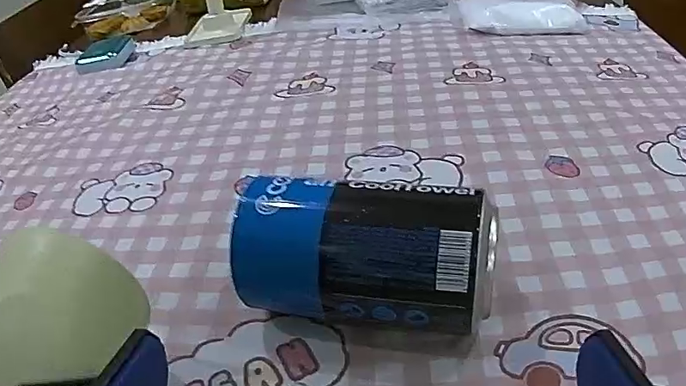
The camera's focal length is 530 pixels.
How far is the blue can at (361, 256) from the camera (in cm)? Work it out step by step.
Real size ≈ 6.1 cm
Endpoints: (355, 322), (368, 182)
Size in pixels = √((368 − 355)² + (322 − 182)²) = 141 px
Distance from the camera = focal length × real size ÷ size in pixels = 530 × 6.1 ÷ 141 = 22.9 cm
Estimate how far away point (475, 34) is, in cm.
56.5
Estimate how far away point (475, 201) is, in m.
0.22
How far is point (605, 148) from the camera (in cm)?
36.4
